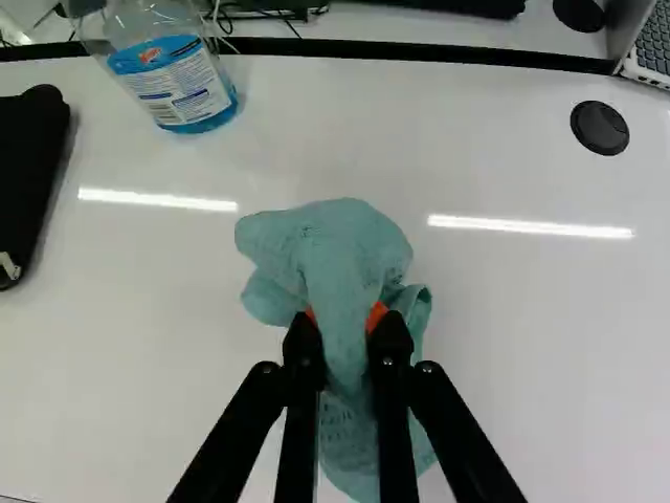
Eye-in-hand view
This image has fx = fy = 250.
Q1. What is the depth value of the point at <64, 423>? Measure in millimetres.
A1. That's 263 millimetres.

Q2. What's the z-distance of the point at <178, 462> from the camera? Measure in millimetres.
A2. The depth is 260 millimetres.

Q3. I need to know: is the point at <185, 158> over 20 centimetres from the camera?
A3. yes

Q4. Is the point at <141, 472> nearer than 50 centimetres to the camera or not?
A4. yes

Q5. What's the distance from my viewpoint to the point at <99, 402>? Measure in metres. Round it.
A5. The camera is 0.27 metres from the point at <99, 402>.

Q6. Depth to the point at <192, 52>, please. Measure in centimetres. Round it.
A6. 25 centimetres from the camera.

